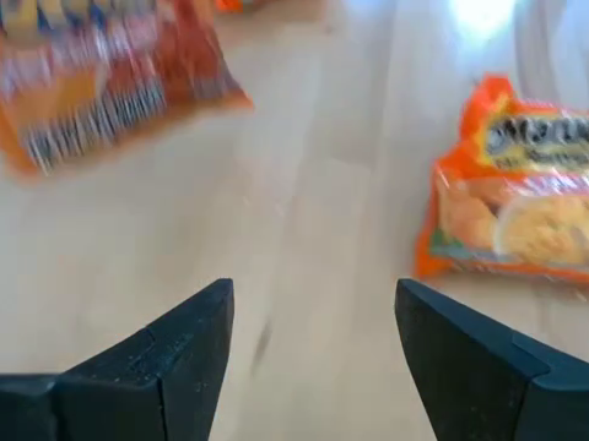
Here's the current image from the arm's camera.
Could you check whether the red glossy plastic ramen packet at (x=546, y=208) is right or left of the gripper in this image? right
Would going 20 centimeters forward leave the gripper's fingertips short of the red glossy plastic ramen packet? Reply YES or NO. NO
